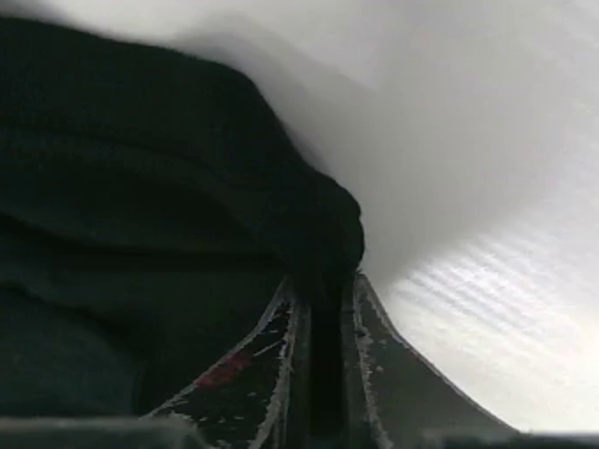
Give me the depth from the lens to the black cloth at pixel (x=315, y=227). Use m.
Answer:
Somewhere near 0.140 m.
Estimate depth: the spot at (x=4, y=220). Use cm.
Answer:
Roughly 16.6 cm from the viewpoint.
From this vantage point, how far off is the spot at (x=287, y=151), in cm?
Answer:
The spot at (x=287, y=151) sits about 13.5 cm away.
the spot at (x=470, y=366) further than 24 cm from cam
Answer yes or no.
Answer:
No
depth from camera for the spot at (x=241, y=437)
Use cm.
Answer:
Its depth is about 7.0 cm.
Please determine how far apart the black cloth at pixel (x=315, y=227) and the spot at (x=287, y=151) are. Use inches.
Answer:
About 0.7 in.
